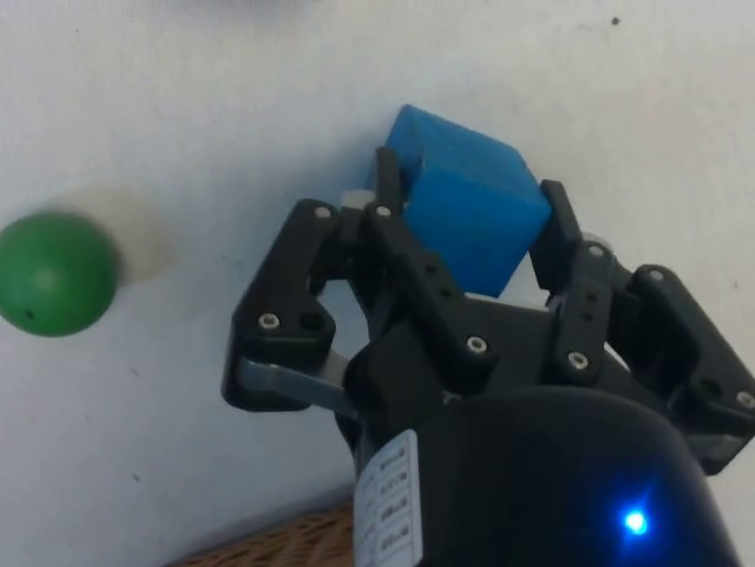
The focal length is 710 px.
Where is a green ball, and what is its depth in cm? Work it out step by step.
Position in the image: (59, 262)
Opposite edges: (59, 213), (59, 336)
Size in the image = 336 - 213 = 123 px
True size ≈ 4.3 cm
Depth = focal length * true size / size in the image = 710 * 4.3 / 123 = 24.8 cm
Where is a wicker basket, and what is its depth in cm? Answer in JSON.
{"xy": [313, 540], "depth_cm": 37.2}
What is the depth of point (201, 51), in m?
0.24
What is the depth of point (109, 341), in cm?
30.5
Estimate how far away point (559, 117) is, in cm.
27.2
